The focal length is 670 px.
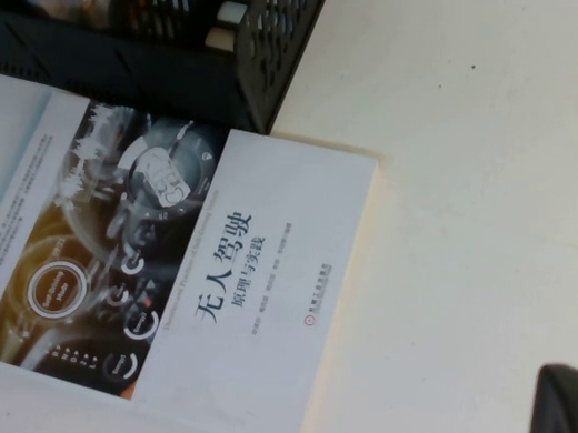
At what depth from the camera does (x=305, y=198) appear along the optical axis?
445mm

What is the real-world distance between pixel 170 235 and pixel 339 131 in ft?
0.446

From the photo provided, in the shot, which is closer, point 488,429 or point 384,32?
point 488,429

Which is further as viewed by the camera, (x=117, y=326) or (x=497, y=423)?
(x=117, y=326)

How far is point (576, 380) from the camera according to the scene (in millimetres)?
104

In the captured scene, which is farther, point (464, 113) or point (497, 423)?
point (464, 113)

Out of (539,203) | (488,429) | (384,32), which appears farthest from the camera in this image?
(384,32)

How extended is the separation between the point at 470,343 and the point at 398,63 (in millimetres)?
205

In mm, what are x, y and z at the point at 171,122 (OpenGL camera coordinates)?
(-83, 66, -484)

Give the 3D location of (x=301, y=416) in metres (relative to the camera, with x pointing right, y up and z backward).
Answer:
(0.007, -0.116, -0.389)

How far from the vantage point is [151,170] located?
1.546 ft

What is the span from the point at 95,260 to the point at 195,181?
84 mm

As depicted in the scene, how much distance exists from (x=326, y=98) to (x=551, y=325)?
215 mm

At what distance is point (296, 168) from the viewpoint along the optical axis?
0.455 metres

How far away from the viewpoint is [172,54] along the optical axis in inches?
15.85

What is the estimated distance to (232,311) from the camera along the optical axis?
0.422m

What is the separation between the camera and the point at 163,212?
17.99 inches

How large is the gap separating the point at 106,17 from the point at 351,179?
0.712 feet

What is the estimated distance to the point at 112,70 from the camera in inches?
17.75

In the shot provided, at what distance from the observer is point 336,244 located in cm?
42.8

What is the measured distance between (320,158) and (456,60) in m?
0.122

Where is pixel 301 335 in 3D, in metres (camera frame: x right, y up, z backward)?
(0.008, -0.073, -0.408)

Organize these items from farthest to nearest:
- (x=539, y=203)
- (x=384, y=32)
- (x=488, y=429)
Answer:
(x=384, y=32) > (x=539, y=203) > (x=488, y=429)
